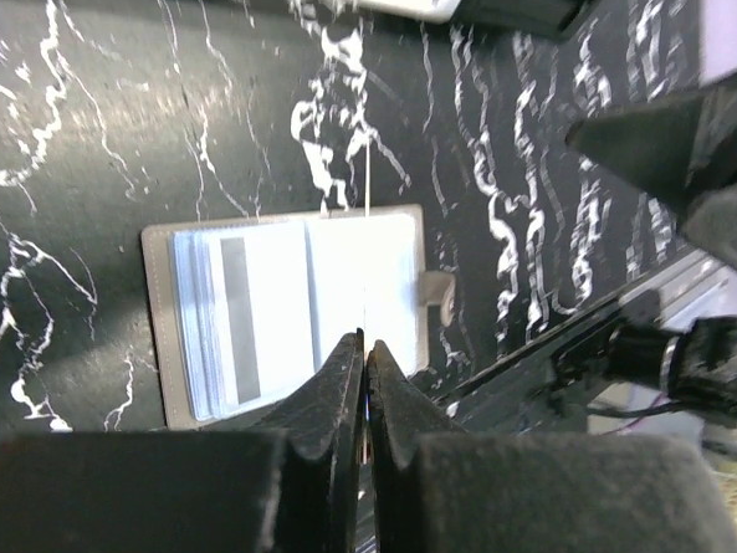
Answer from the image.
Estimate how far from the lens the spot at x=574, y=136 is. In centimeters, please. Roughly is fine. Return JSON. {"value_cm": 21}
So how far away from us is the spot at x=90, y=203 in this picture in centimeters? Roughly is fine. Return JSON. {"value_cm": 21}
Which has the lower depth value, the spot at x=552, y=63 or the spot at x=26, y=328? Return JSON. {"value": "spot at x=26, y=328"}
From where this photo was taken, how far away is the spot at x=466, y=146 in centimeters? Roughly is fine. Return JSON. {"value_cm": 35}
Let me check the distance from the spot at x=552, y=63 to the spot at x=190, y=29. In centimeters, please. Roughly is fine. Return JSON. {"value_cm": 29}
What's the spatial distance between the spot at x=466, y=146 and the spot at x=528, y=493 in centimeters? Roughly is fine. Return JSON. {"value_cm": 34}
